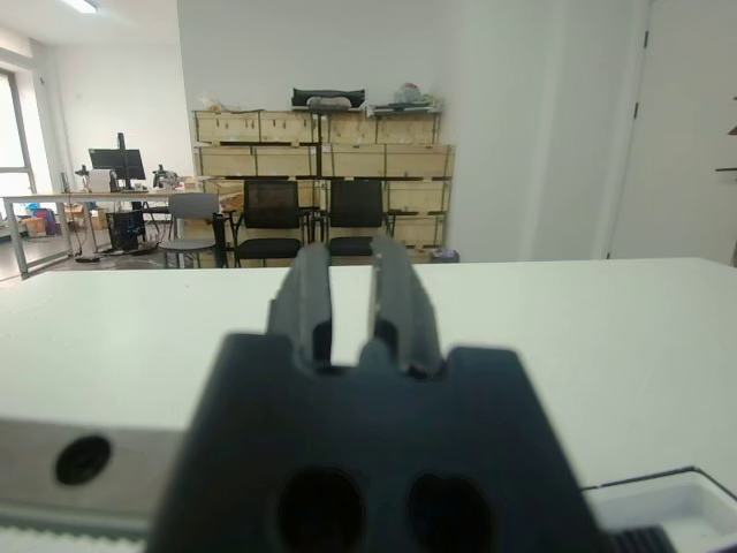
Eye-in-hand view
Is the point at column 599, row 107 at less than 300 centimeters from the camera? Yes
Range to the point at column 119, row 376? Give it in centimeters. 31.7
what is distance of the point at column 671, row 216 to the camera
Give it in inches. 72.7
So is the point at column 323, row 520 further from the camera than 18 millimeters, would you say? Yes
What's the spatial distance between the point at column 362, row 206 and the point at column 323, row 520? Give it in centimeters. 278.4
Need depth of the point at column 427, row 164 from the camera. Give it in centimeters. 283.2
